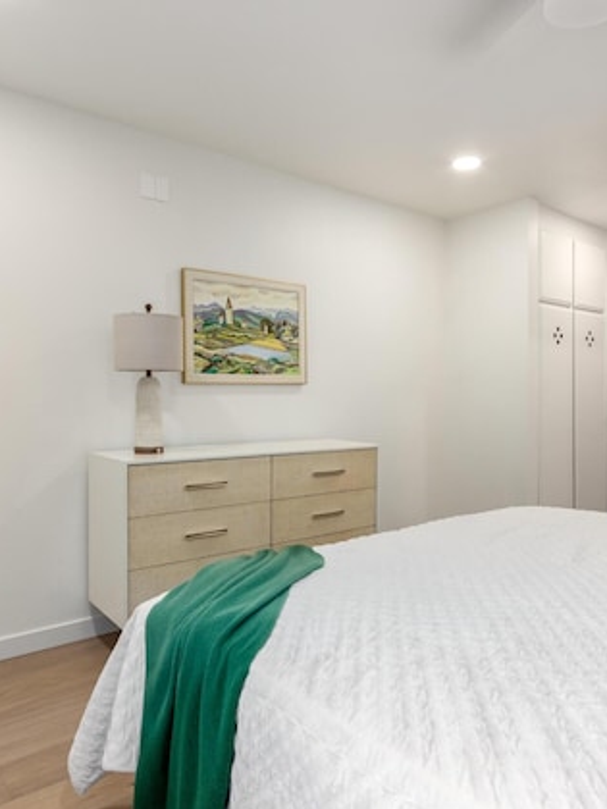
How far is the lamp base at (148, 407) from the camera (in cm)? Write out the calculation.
Endpoints: (149, 370), (148, 454)
Physical size ≈ 36.4 cm
Size in pixels = √((149 - 148)² + (454 - 370)²) = 84 px
Focal length ≈ 600 px
Depth = focal length × physical size / size in pixels = 600 × 36.4 / 84 = 260.0 cm
